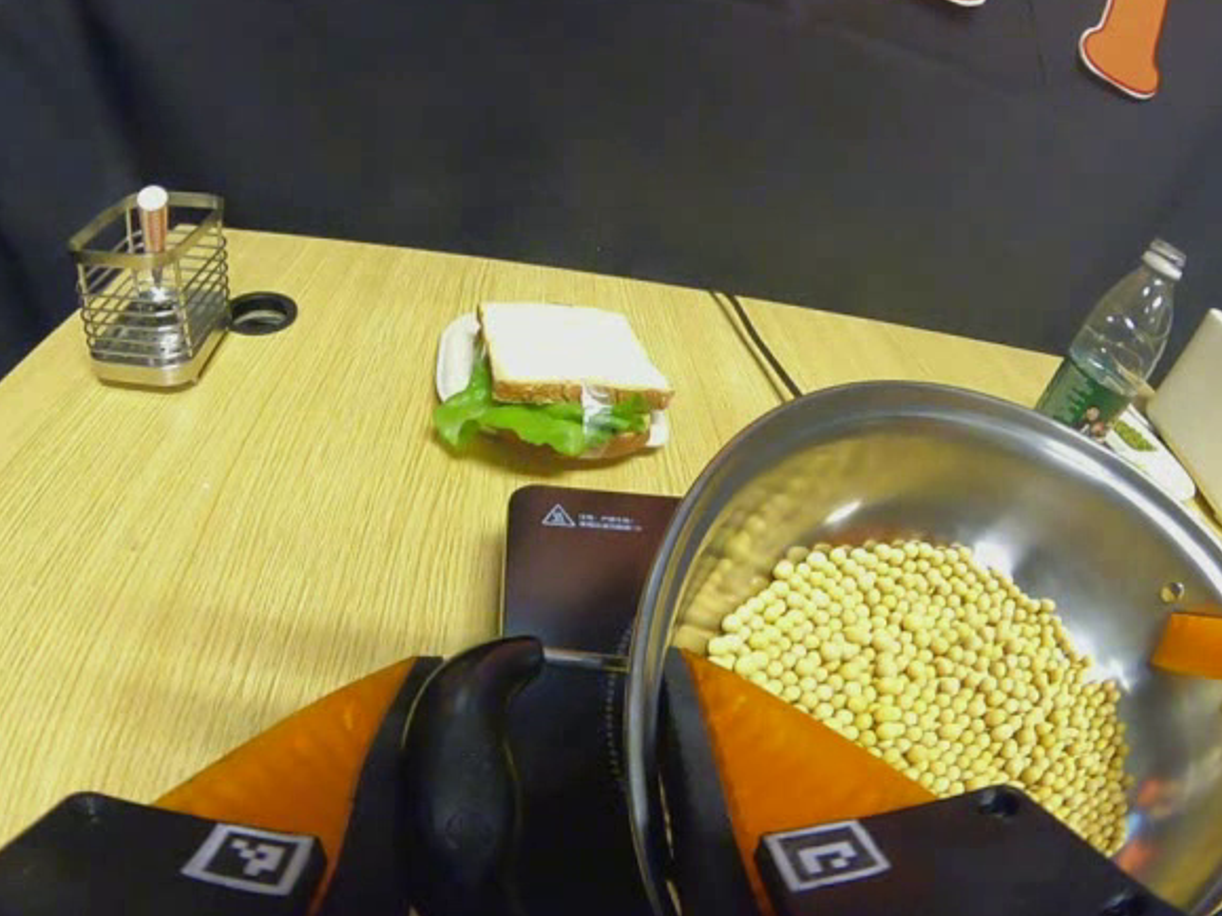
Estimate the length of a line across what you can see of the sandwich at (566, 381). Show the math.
Real size ≈ 14.8 cm
Opposite edges: (440, 371), (671, 390)
Size in the image = sqrt((671 - 440)^2 + (390 - 371)^2) = 232 px
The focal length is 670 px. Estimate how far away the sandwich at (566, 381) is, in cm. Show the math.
Distance from the camera = focal length * real size / size in the image = 670 * 14.8 / 232 = 42.7 cm
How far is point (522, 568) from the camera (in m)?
0.263
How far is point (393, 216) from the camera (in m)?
0.624
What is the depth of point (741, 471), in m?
0.178
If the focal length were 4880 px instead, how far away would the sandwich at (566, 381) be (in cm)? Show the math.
Distance from the camera = focal length * real size / size in the image = 4880 * 14.8 / 232 = 311.3 cm
